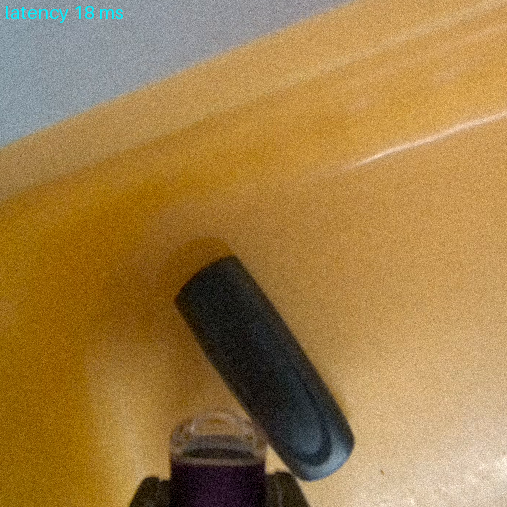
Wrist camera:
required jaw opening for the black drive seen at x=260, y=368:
1.9 cm.
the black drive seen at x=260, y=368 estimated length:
5.3 cm.
